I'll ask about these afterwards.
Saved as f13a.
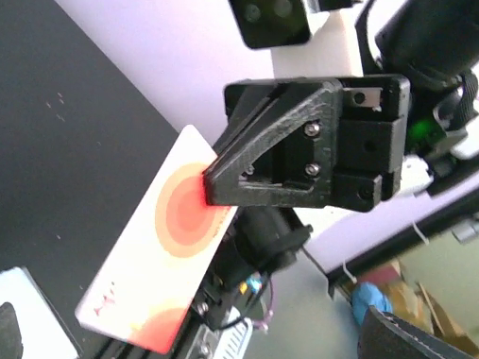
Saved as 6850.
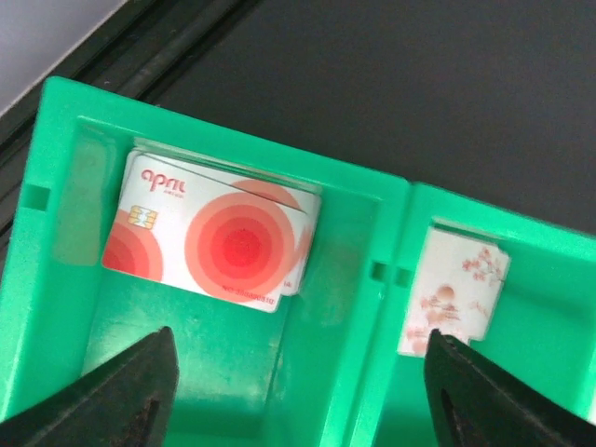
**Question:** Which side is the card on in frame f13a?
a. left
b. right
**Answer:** a

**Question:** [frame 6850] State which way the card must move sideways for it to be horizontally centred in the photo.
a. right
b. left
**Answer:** a

